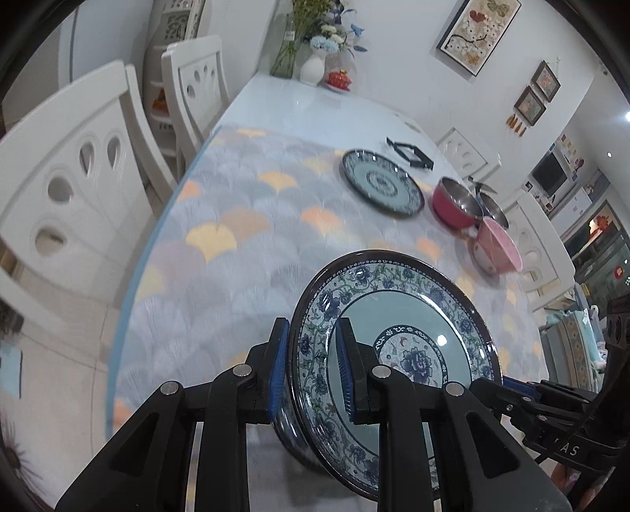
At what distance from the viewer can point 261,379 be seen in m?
0.075

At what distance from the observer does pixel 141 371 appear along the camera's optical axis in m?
0.148

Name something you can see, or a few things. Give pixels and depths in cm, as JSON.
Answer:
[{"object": "flowered plate", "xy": [398, 355], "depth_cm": 14.5}]

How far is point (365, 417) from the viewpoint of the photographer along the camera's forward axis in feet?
0.206

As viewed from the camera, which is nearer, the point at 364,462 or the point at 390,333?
the point at 364,462

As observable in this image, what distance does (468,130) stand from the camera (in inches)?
30.09

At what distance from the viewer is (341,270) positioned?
15.0cm

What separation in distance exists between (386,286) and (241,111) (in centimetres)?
51.8

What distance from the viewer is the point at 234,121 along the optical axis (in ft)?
1.402

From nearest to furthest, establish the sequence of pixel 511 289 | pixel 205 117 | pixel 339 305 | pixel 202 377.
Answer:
pixel 339 305 < pixel 202 377 < pixel 511 289 < pixel 205 117

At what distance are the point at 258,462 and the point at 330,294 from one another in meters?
0.154

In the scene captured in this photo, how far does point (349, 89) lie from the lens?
873mm

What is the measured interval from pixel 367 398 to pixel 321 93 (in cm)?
93.9

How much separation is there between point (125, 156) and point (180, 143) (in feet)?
0.697

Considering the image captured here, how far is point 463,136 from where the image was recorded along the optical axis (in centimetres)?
79.1

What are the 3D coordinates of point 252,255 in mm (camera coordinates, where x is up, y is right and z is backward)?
(7, -64, -251)

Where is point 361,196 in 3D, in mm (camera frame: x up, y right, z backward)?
(108, 80, -378)

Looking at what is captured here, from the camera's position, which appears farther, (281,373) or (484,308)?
(484,308)
